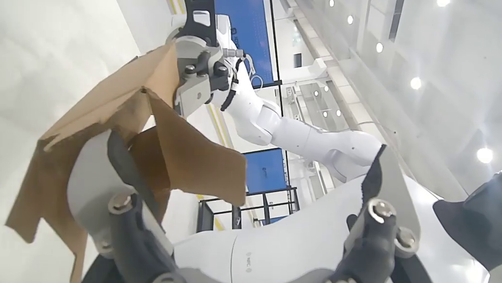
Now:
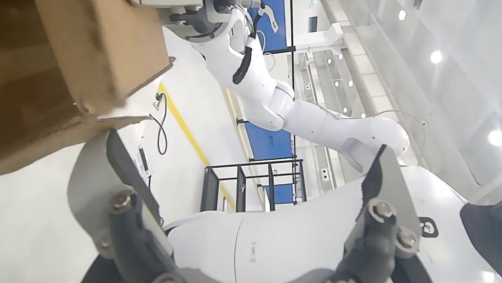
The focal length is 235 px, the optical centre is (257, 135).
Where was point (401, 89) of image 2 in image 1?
[387, 114]
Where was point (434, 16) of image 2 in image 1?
[409, 46]
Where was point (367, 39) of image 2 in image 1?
[350, 71]
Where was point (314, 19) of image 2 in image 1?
[299, 55]
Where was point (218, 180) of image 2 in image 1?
[212, 214]
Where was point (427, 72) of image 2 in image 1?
[409, 98]
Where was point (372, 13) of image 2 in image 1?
[352, 47]
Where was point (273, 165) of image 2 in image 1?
[268, 196]
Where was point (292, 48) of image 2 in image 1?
[279, 82]
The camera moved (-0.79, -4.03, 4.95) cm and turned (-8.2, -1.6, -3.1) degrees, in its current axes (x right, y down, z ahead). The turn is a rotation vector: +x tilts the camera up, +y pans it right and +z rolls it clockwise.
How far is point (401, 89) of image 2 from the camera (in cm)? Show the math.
Match in image 1: (387, 114)
Lens distortion: small
Without the rotation = (387, 114) rotated by (8.2, 1.6, 3.1) degrees = (401, 86)
Parallax in y = 86 − 89 = -3 px, too small to triangulate
Depth by eye ≈ 478.2 cm
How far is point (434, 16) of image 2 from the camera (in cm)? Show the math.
Match in image 1: (409, 46)
Lens distortion: too large to triangulate
Depth by eye ≈ 381.5 cm
